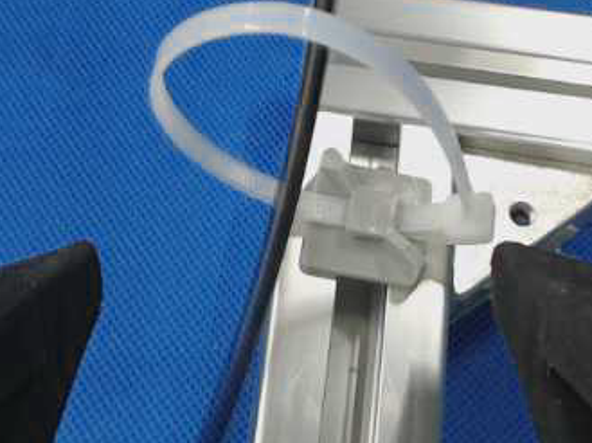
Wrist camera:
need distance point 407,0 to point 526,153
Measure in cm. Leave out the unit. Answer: 3.4
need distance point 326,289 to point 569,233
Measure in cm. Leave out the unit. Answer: 4.9
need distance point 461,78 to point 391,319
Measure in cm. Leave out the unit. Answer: 4.6
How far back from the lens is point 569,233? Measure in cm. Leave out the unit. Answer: 20.5
